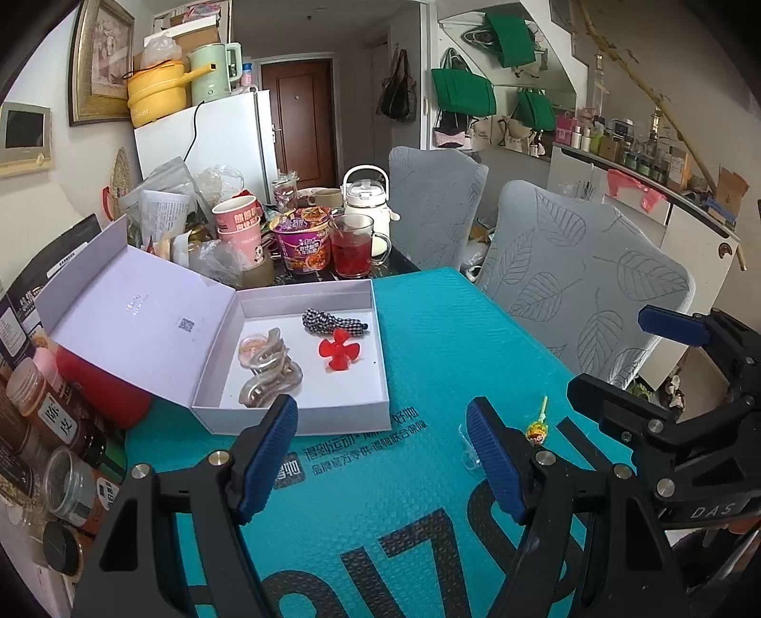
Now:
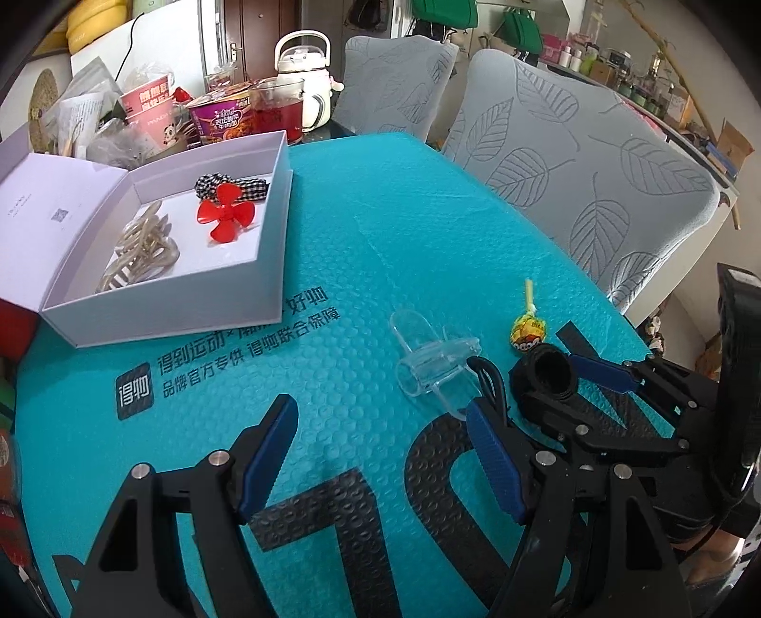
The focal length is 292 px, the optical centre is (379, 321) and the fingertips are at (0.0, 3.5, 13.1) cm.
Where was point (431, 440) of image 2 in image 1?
[481, 492]
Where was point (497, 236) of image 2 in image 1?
[522, 361]
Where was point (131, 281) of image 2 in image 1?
[266, 393]
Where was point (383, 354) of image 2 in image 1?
[454, 448]
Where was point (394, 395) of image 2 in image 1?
[461, 471]
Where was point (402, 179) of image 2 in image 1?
[456, 319]
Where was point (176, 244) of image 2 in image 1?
[300, 367]
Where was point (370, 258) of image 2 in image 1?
[440, 384]
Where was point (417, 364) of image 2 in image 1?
[475, 453]
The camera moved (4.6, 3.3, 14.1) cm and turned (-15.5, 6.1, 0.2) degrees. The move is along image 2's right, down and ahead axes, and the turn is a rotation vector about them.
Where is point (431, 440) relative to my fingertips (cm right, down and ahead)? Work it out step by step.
Same point in image 1: (481, 492)
Lens distortion: too large to triangulate
Estimated depth ≈ 15.3 cm
Right of the camera ≈ 2.9 cm
Down from the camera ≈ 6.7 cm
Offset = (right, down, depth) - fingertips = (2.9, 6.7, 15.3) - (0.0, 3.5, 13.1) = (2.9, 3.2, 2.2) cm
Is that point where the fingertips would close? no
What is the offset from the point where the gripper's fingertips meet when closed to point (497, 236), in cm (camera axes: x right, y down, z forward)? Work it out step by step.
Same point in image 1: (522, 361)
Lens distortion: too large to triangulate
Estimated depth ≈ 25.3 cm
Right of the camera ≈ 11.3 cm
Down from the camera ≈ -8.0 cm
Offset = (right, down, depth) - fingertips = (11.3, -8.0, 25.3) - (0.0, 3.5, 13.1) = (11.3, -11.5, 12.2) cm
Is that point where the fingertips would close? no
